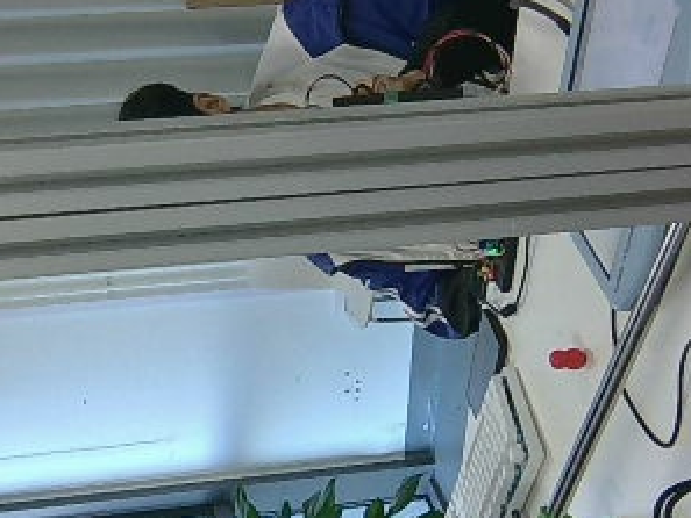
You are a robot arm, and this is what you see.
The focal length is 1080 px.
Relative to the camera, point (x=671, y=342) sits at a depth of 37 in.
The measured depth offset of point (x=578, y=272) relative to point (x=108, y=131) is 25 in.
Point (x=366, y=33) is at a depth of 63 in.
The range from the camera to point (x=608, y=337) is 41 in.
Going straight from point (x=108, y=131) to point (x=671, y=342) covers 24 in.
